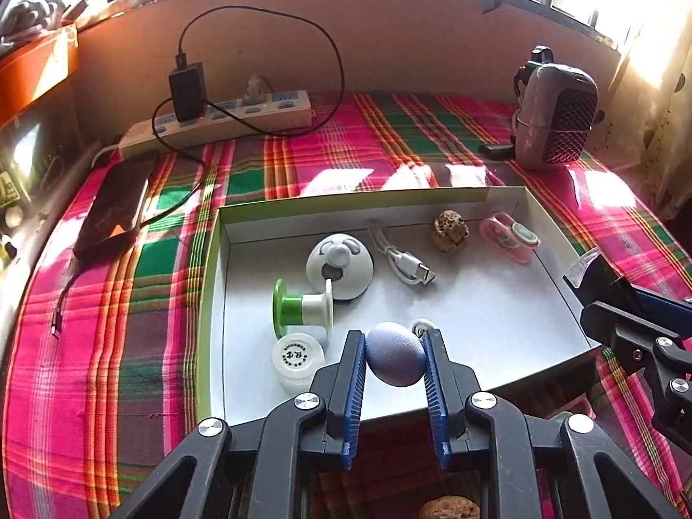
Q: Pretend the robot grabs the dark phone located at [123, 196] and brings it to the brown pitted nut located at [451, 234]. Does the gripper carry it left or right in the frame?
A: right
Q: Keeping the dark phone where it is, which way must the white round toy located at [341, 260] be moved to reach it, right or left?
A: left
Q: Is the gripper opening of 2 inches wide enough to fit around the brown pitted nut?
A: yes
